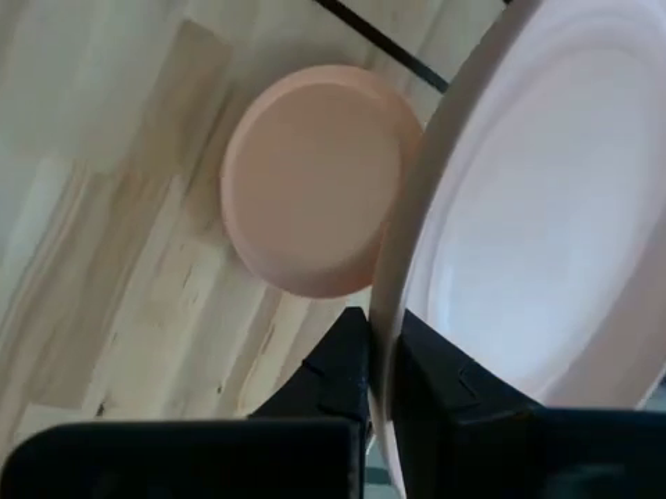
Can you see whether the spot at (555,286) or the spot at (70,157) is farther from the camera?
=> the spot at (70,157)
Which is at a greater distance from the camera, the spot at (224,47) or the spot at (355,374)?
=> the spot at (224,47)
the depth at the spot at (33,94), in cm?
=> 26.9 cm
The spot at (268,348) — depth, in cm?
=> 39.0 cm
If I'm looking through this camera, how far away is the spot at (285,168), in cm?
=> 35.4 cm
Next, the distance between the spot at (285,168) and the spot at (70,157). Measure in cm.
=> 14.7 cm
